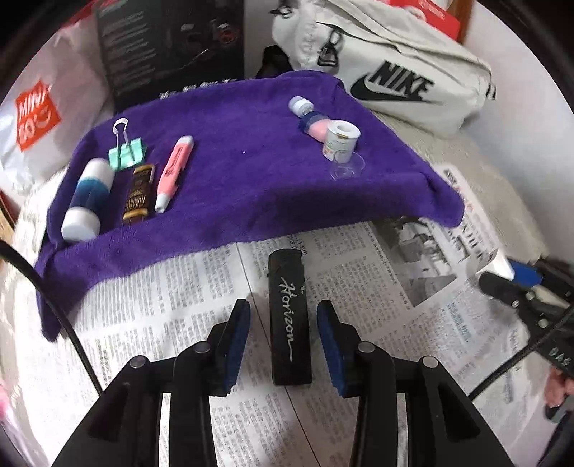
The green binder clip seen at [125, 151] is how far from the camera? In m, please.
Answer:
0.167 meters
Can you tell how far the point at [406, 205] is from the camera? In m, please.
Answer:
0.157 meters
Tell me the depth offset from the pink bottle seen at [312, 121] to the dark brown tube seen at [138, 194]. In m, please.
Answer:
-0.044 meters
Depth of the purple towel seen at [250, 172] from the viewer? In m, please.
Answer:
0.174 meters
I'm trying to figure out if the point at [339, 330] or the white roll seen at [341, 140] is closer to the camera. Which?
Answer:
The point at [339, 330]
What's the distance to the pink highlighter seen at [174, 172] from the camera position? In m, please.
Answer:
0.156 meters
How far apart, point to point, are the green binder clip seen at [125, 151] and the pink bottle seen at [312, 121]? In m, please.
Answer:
0.194 meters
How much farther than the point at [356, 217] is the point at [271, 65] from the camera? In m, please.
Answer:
0.134 meters
